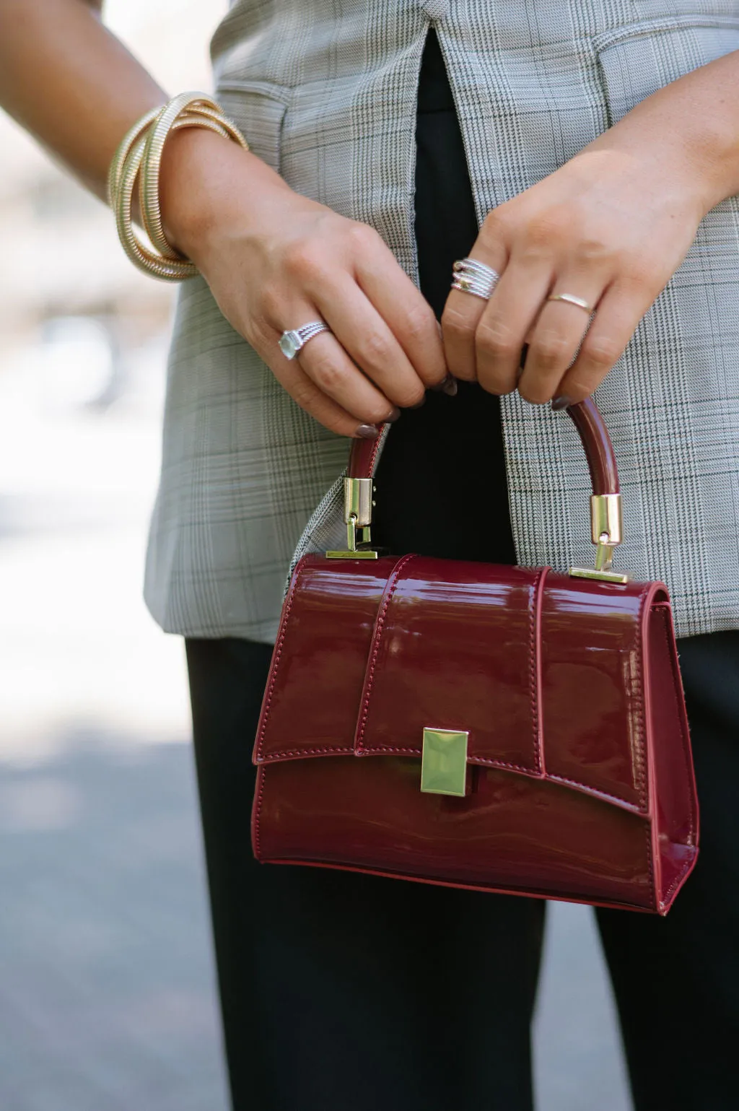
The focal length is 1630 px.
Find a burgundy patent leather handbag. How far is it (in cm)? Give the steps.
Pixel: (479, 717)
Edges: (270, 672), (693, 774)
Apparent size = √((693 − 270)² + (774 − 672)²) = 435 px
Actual size ≈ 19.1 cm
Distance from the camera = focal length × actual size / apparent size = 1630 × 19.1 / 435 = 71.6 cm
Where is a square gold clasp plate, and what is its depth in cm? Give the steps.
Pixel: (444, 762)
Edges: (444, 729), (444, 793)
Apparent size = 793 − 729 = 64 px
Actual size ≈ 2.8 cm
Distance from the camera = focal length × actual size / apparent size = 1630 × 2.8 / 64 = 71.3 cm
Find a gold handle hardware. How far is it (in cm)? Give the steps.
Pixel: (603, 538)
Edges: (600, 580), (608, 494)
Apparent size = √((608 − 600)² + (580 − 494)²) = 86 px
Actual size ≈ 3.8 cm
Distance from the camera = focal length × actual size / apparent size = 1630 × 3.8 / 86 = 72.0 cm
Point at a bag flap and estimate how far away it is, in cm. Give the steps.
Pixel: (465, 669)
Edges: (275, 649), (641, 689)
Apparent size = √((641 − 275)² + (689 − 649)²) = 368 px
Actual size ≈ 16.2 cm
Distance from the camera = focal length × actual size / apparent size = 1630 × 16.2 / 368 = 71.8 cm
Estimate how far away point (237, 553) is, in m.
0.81
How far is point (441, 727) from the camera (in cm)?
71.9
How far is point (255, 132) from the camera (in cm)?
79.7
